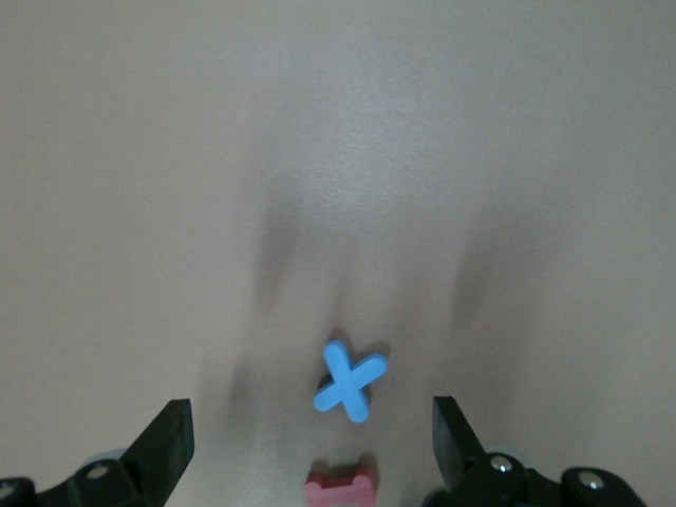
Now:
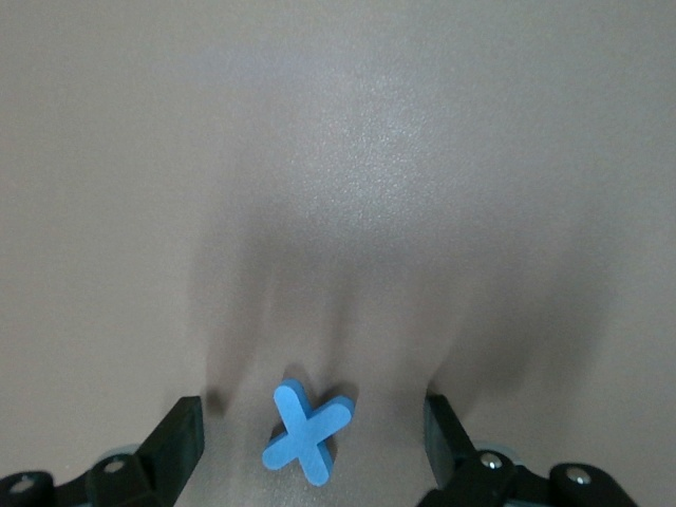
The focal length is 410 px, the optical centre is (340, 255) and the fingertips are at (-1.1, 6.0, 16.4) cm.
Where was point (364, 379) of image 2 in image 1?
[395, 339]
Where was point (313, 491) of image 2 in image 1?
[353, 428]
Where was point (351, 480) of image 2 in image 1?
[384, 419]
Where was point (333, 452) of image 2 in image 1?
[370, 396]
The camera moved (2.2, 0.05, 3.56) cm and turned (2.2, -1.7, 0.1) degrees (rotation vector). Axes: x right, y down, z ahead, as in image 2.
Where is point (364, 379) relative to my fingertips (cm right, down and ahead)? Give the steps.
Match in image 1: (395, 339)
Lens distortion: small
With the camera's turn undone = (395, 339) rotated by (-2.2, 1.7, -0.1) degrees = (408, 356)
Parallax in x = 408 - 364 = 44 px
Pixels from centre = 408 - 340 = 68 px
Depth = (focal length * move right - pixels from centre * move ahead) / parallax = (410 * 2.2 - 68 * 3.56) / 44 = (902 - 242.08) / 44 = 659.92 / 44 = 15.0 cm
Right of the camera = (x - centre x) * depth / focal length = (364 - 340) * 15.0 / 410 = 0.9 cm
Down from the camera = (y - centre y) * depth / focal length = (379 - 255) * 15.0 / 410 = 4.5 cm
Offset = (right, down, depth) - fingertips = (0.9, 4.5, 15.0) - (-1.1, 6.0, 16.4) = (2.0, -1.5, -1.4) cm
Between the fingers? maybe
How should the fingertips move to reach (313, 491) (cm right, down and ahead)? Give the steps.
Match in image 1: (353, 428)
Lens distortion: small
With the camera's turn undone = (353, 428) rotated by (-2.2, 1.7, -0.1) degrees = (366, 447)
Parallax in x = 366 - 313 = 53 px
Pixels from centre = 366 - 340 = 26 px
Depth = (focal length * move right - pixels from centre * move ahead) / parallax = (410 * 2.2 - 26 * 3.56) / 53 = (902 - 92.56) / 53 = 809.44 / 53 = 15.3 cm
Right of the camera = (x - centre x) * depth / focal length = (313 - 340) * 15.3 / 410 = -1.0 cm
Down from the camera = (y - centre y) * depth / focal length = (491 - 255) * 15.3 / 410 = 8.8 cm
Offset = (right, down, depth) - fingertips = (-1.0, 8.8, 15.3) - (-1.1, 6.0, 16.4) = (0.1, 2.8, -1.1) cm
Between the fingers? no
